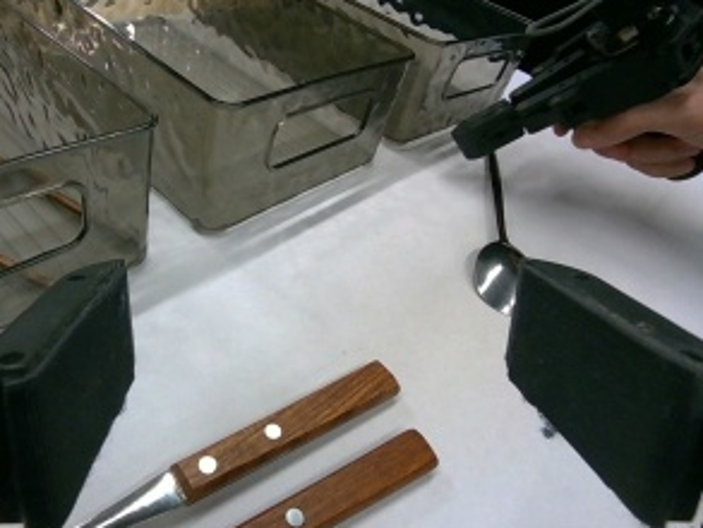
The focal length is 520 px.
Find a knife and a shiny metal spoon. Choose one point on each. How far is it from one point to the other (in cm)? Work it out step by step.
Knife: pixel (310, 416), depth ≈ 19.3 cm
Shiny metal spoon: pixel (497, 260), depth ≈ 29.5 cm
Gap in the image plane ≈ 12.6 cm
Depth gap = 29.5 - 19.3 = 10.2 cm
Straight-line distance = sqrt(gap in the image plane^2 + depth gap^2) = sqrt(12.6^2 + 10.2^2) = 16.2 cm
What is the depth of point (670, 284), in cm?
32.0
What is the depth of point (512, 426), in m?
0.219
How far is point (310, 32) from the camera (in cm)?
35.8
